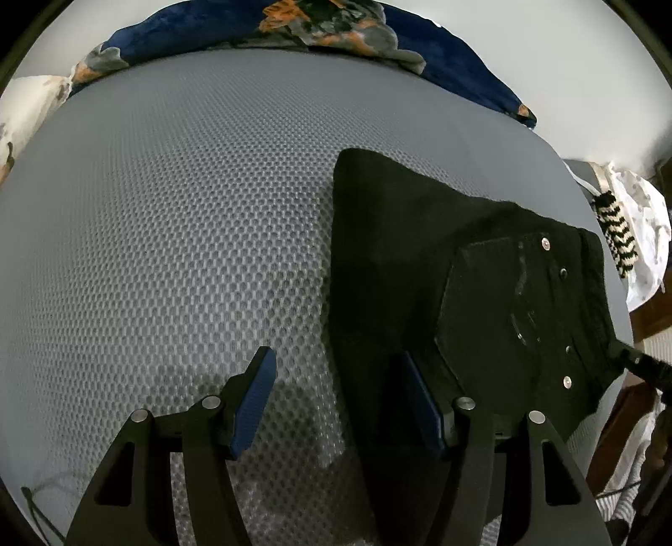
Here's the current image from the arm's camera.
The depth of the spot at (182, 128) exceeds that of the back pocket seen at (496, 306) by 1.1 in.
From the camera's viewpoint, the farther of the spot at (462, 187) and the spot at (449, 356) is the spot at (462, 187).
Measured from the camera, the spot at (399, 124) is 9.3 in away.
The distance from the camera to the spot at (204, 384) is 4.1 in.
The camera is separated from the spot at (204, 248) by 5.2 in.
